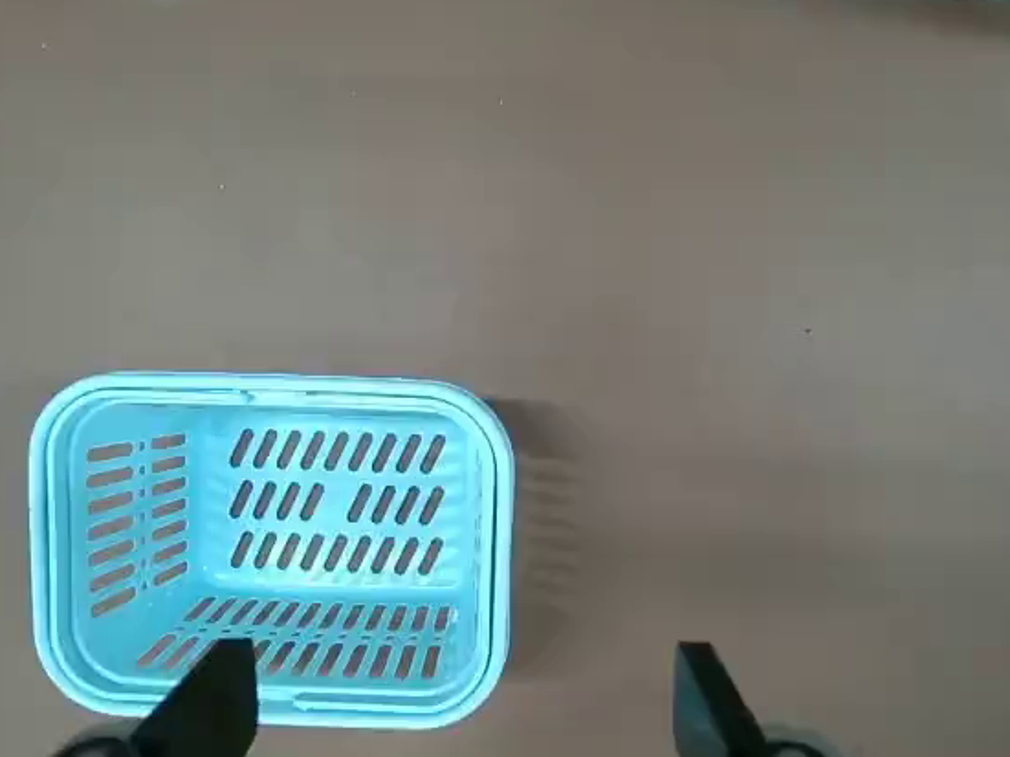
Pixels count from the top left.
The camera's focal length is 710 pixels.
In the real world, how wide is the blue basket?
321 millimetres

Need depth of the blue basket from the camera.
650 millimetres

